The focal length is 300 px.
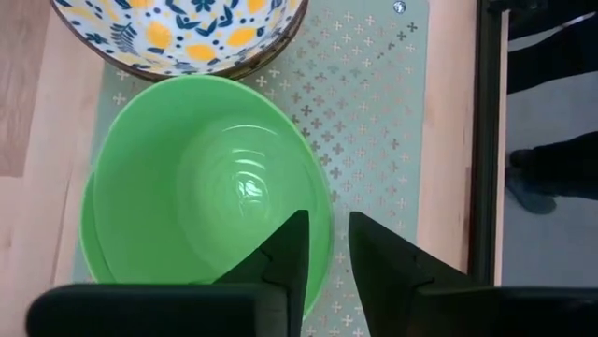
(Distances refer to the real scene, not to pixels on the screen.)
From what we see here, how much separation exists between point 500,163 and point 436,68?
5.38 inches

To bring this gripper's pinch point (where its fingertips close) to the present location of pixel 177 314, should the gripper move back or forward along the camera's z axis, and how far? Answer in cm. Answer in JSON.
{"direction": "back", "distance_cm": 7.2}

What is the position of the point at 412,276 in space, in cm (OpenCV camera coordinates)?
(2.3, 2.1, 6.3)

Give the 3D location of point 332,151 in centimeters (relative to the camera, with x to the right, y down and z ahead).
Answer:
(3.7, -2.3, 34.3)

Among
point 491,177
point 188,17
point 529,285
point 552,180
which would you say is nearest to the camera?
point 188,17

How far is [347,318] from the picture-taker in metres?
0.33

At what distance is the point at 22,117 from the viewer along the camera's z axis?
0.31 metres

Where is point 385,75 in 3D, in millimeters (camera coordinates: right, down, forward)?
(101, -114, 359)

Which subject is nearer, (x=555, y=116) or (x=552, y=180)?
(x=552, y=180)

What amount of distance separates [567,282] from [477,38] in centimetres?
135.2

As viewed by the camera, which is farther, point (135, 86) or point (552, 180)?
point (552, 180)

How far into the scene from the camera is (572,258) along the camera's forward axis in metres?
1.23

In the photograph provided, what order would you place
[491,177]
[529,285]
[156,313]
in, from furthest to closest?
[529,285], [491,177], [156,313]

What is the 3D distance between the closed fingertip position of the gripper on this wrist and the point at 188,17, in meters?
0.15

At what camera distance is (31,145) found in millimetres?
306

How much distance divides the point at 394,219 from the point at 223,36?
0.26 metres

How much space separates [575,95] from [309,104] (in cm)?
151.8

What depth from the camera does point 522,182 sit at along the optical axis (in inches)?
47.15

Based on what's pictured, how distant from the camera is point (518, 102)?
1257mm

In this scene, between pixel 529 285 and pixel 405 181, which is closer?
pixel 405 181

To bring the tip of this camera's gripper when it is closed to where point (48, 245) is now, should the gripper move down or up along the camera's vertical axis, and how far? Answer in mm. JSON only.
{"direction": "down", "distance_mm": 54}

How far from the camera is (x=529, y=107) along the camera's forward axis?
4.135 ft

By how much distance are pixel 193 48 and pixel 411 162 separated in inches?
10.49

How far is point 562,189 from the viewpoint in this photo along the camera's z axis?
3.410ft

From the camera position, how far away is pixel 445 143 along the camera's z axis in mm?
361

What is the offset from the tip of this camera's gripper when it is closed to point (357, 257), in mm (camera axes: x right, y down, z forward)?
(7, 8, -15)

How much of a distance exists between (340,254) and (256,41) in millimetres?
240
